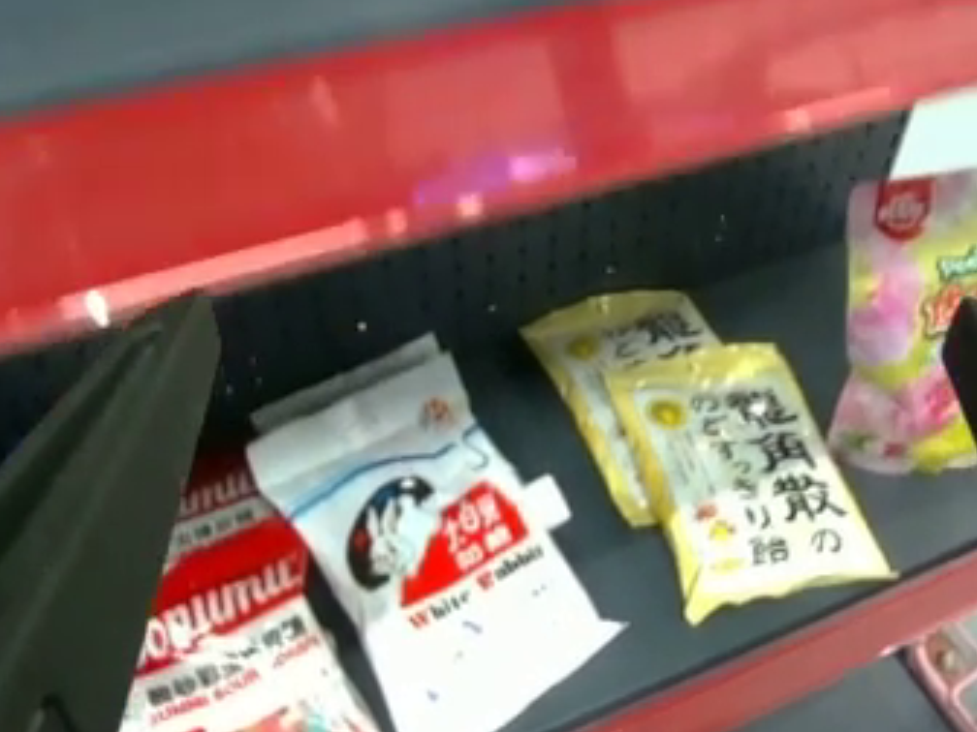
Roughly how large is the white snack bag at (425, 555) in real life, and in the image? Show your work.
True span ≈ 21.2 cm
Edges: (331, 407), (523, 709)
Span in the image = √((523 - 331)² + (709 - 407)²) = 358 px
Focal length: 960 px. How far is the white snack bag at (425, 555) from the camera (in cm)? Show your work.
Depth = focal length × true span / span in the image = 960 × 21.2 / 358 = 56.8 cm
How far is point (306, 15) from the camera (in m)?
0.20
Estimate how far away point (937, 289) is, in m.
0.56
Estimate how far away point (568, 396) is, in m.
0.67
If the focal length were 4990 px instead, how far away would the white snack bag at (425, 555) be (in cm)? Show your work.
Depth = focal length × true span / span in the image = 4990 × 21.2 / 358 = 295.5 cm
